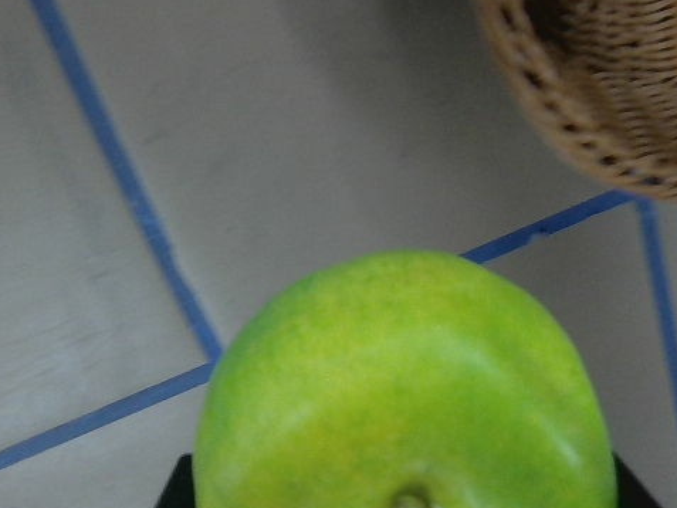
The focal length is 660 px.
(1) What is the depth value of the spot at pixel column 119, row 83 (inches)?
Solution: 11.3
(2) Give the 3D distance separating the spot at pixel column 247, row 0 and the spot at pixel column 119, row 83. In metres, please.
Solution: 0.066
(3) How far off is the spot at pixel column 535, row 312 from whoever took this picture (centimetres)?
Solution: 13.6
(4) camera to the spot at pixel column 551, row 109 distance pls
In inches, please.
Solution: 10.0
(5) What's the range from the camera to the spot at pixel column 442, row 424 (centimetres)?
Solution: 11.1
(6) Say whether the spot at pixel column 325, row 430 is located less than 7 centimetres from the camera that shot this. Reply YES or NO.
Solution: NO
